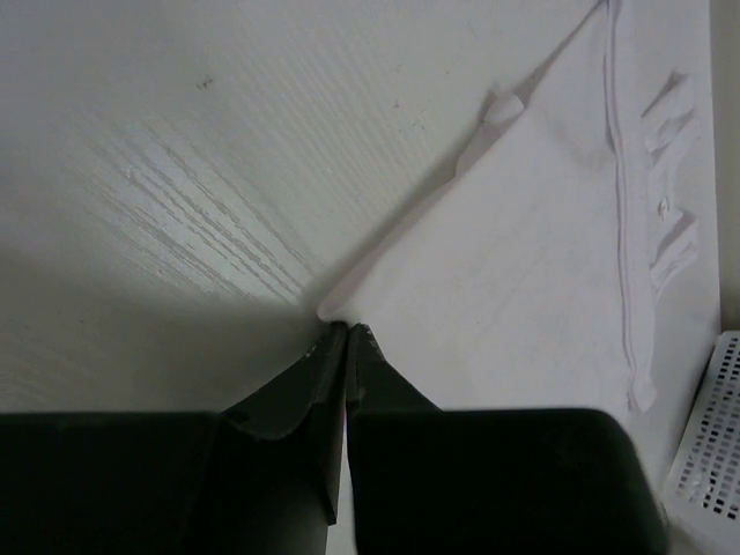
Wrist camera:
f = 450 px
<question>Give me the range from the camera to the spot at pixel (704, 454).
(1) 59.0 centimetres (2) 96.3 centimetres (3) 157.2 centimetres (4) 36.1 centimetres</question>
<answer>1</answer>
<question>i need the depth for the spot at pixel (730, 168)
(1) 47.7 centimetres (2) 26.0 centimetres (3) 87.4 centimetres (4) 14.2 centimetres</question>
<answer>1</answer>
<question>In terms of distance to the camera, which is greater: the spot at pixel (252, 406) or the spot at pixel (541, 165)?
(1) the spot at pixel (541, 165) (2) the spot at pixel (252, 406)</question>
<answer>1</answer>
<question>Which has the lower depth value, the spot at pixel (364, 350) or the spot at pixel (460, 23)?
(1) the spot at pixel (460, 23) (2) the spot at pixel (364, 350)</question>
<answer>2</answer>
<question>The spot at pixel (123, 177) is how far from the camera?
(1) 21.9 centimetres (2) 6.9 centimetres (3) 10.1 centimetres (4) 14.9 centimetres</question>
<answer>3</answer>
